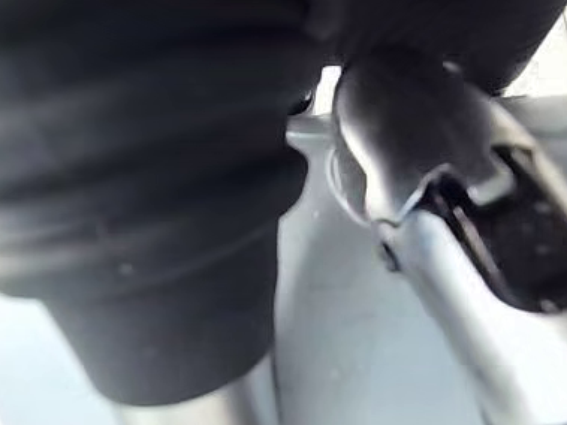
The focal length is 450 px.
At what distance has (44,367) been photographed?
0.275 feet

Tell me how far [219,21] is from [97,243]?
29 millimetres

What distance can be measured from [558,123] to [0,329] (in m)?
0.11

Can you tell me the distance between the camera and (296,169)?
65 millimetres

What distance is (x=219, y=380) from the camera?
0.204 feet

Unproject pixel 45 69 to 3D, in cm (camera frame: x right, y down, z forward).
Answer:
(-2.5, -1.5, 4.8)

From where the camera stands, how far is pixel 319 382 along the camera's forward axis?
0.249 feet

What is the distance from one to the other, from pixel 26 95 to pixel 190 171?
19 millimetres

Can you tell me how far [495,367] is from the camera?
54mm

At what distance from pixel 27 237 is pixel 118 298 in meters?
0.01

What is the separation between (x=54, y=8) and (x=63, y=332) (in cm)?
4.0

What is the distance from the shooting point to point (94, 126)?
0.05 metres

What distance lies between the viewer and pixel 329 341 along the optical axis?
74 mm

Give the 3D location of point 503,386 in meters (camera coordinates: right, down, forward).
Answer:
(0.026, 0.021, 0.053)

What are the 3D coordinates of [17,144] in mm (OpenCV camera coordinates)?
(-29, -7, 50)

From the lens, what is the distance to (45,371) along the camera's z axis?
0.08m

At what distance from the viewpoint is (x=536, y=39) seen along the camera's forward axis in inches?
3.31
